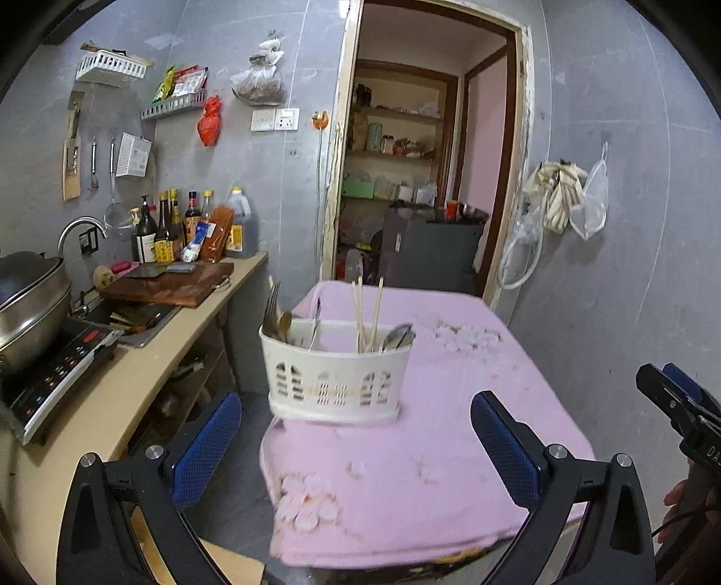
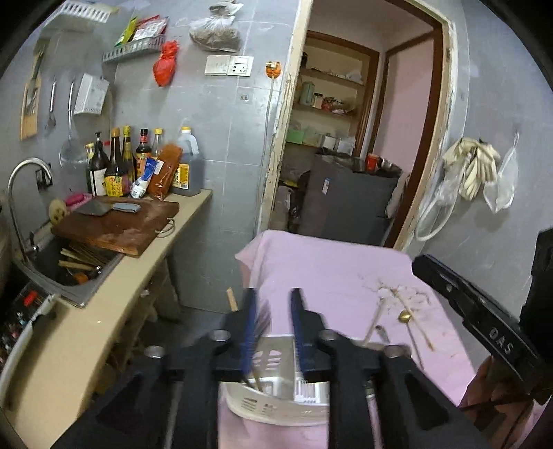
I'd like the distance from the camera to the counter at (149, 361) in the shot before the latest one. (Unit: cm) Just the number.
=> 40
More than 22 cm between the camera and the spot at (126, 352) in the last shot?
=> yes
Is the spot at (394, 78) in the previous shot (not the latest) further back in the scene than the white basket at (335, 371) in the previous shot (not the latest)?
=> yes
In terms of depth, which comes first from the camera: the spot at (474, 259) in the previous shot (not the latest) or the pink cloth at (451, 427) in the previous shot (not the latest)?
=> pink cloth at (451, 427) in the previous shot (not the latest)
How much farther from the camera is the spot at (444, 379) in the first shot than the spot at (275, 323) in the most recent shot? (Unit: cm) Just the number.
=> 12
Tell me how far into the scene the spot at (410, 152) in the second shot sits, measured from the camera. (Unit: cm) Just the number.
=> 110
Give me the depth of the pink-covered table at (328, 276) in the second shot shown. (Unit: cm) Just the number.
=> 48
